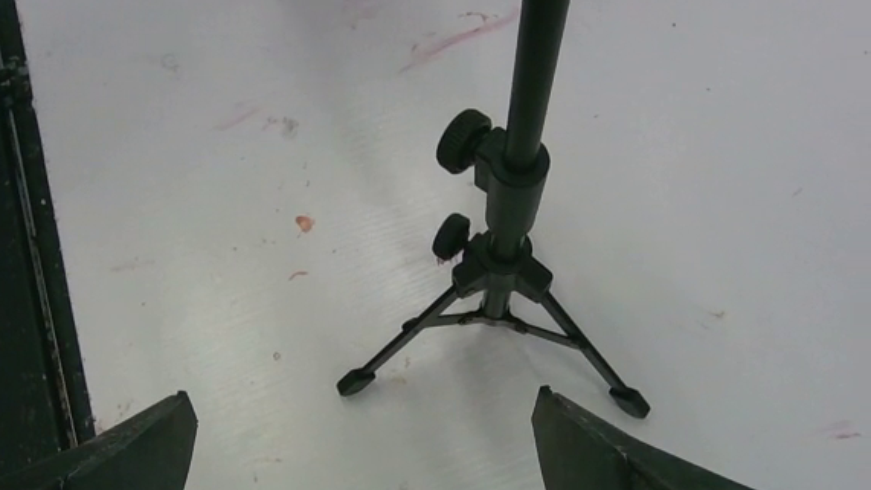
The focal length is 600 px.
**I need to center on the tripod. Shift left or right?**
Right

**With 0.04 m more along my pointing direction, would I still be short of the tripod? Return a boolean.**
True

